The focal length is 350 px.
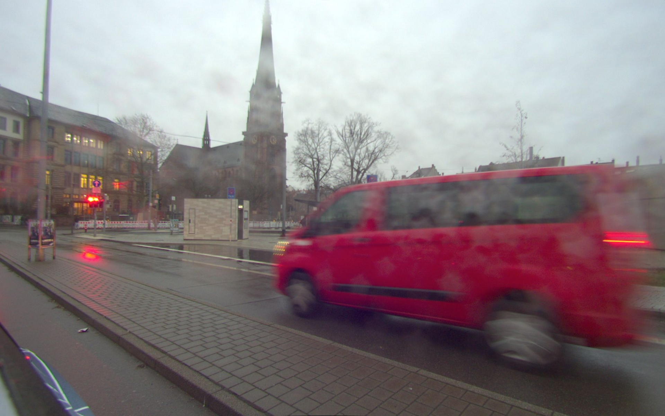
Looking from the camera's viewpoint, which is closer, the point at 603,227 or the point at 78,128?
the point at 603,227

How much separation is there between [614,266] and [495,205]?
3.45 ft

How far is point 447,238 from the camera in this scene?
3769mm

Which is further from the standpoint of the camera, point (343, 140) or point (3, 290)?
point (343, 140)

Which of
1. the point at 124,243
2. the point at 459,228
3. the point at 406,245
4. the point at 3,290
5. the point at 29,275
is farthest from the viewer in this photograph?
the point at 124,243

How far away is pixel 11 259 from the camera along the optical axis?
36.9 ft

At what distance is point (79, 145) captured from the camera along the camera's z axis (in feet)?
238

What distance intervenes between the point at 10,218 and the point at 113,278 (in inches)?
2712

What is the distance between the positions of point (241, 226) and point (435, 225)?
22008mm

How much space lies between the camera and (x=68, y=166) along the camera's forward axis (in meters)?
70.3

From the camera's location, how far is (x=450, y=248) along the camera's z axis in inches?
148

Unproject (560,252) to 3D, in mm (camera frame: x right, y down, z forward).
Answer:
(2135, 408, 3167)

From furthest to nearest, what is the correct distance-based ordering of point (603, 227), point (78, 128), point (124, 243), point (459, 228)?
point (78, 128), point (124, 243), point (459, 228), point (603, 227)

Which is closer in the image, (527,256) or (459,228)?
(527,256)

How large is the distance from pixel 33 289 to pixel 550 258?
915 cm

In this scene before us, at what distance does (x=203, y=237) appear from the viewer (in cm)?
2340

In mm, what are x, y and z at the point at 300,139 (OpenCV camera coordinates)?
(-4874, -11935, 62748)

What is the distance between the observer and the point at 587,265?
303 centimetres

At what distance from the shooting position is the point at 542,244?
326 cm

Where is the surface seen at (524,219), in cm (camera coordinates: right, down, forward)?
(192, 12, 337)

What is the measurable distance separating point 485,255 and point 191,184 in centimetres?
8210

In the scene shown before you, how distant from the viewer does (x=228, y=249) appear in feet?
76.1

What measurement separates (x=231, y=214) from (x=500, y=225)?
58.4 ft
